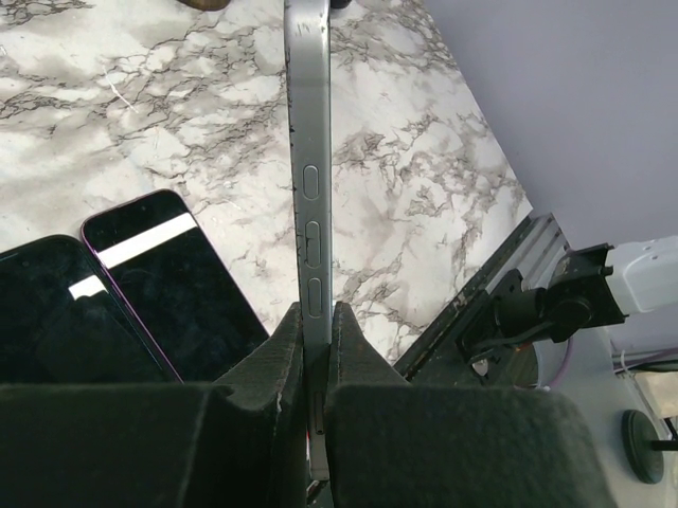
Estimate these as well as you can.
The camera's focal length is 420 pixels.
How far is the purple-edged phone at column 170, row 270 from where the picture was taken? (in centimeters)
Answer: It's roughly 27.8 cm from the lens.
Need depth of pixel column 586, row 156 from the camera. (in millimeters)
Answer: Approximately 662 mm.
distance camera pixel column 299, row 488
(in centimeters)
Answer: Maybe 8.1 cm.
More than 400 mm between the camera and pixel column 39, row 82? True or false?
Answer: False.
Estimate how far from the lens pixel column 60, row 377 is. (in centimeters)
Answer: It's about 22.1 cm away.
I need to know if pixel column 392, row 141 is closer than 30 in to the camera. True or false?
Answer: True.
